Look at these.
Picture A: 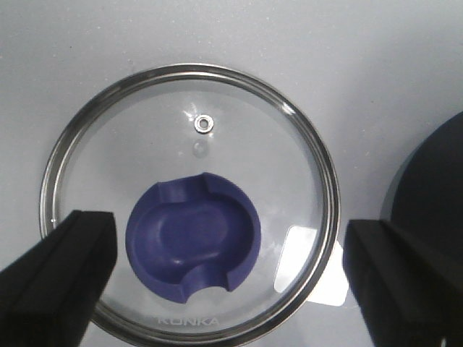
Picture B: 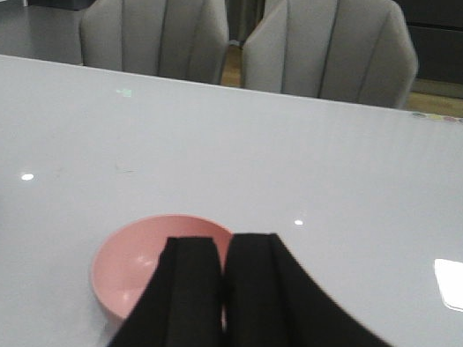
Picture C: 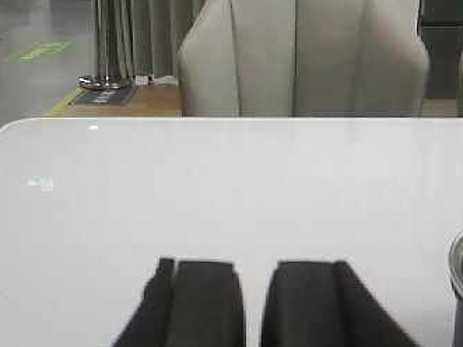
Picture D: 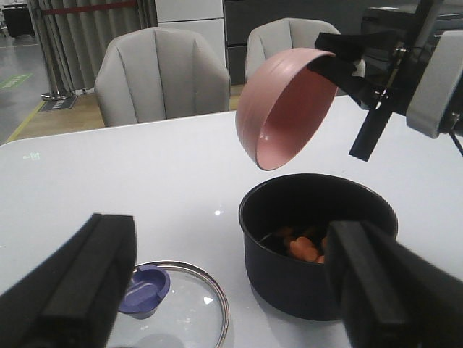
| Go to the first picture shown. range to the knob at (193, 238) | 7 inches |
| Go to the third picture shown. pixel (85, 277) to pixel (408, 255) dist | 10 inches |
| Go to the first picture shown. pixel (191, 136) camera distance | 8 inches |
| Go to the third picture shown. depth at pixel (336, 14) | 54 inches |
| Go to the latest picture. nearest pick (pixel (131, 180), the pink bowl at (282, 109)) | the pink bowl at (282, 109) |
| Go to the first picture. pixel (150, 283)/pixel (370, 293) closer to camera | pixel (370, 293) |
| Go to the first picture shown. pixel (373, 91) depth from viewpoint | 9 inches |
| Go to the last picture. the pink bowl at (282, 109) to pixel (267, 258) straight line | 7 inches |
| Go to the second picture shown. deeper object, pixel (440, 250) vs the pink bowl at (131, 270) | pixel (440, 250) |
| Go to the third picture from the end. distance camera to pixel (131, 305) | 15 inches |
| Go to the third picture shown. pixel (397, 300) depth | 20 inches |
